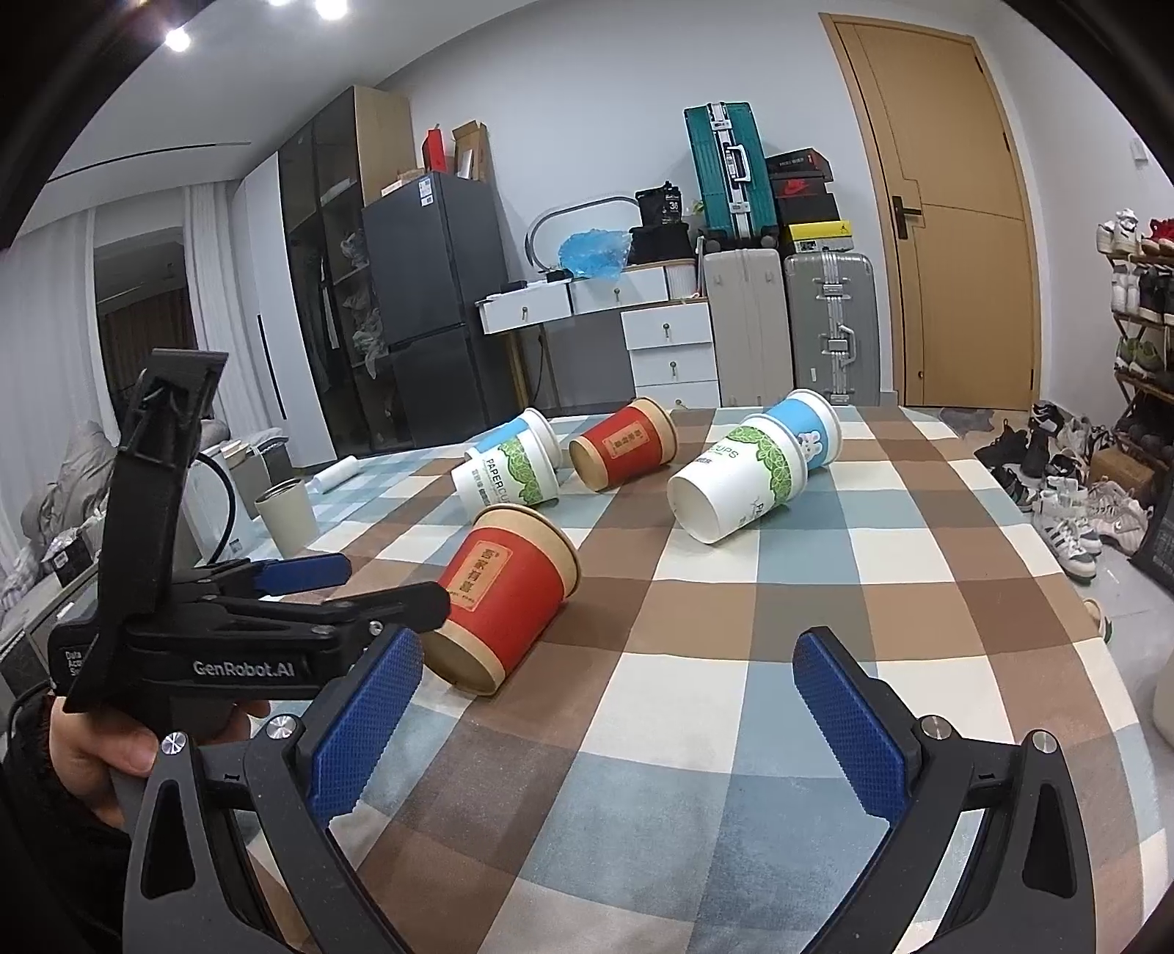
If the red cup seen at (511, 574) stays put, which way does the white-and-green paper cup seen at (752, 472) go to reach it, right or left?
Options: left | right
left
Is the red cup seen at (511, 574) too wide to go between the gripper's fingers at their full opening of 1 inch?
Options: No | Yes
Yes
